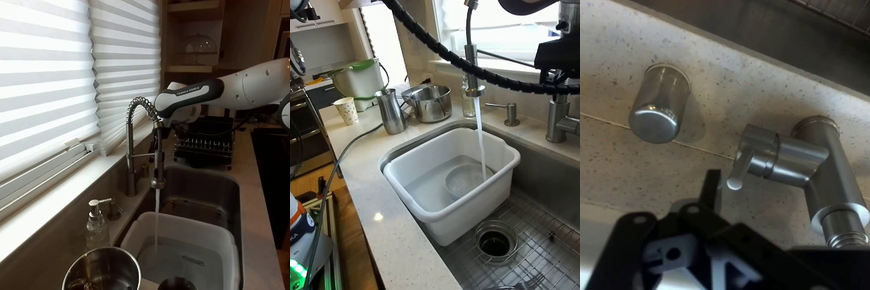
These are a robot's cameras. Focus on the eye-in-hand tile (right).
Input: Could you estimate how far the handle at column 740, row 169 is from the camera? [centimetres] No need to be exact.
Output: That's 22 centimetres.
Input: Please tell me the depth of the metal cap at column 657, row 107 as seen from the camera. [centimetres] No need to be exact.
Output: Approximately 24 centimetres.
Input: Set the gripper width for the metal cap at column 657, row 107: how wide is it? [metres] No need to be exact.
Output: Probably around 0.04 metres.
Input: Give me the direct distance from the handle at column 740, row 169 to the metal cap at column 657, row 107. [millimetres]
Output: Straight line: 84 millimetres.
